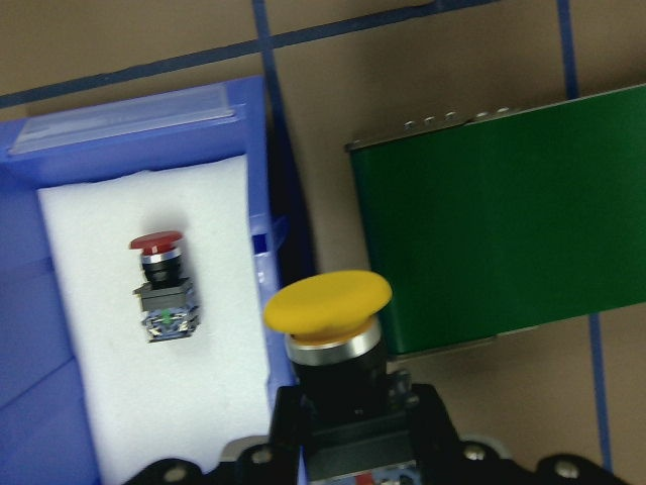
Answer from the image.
The range from the camera to the spot at pixel (43, 396) is 33.3 cm.
Between the yellow button at (328, 302) and the spot at pixel (20, 205), the lens is nearest to the yellow button at (328, 302).
The spot at pixel (596, 334) has a depth from the camera of 41.7 cm.
In this photo, of the spot at pixel (348, 315) and the spot at pixel (347, 219), the more distant one is the spot at pixel (347, 219).
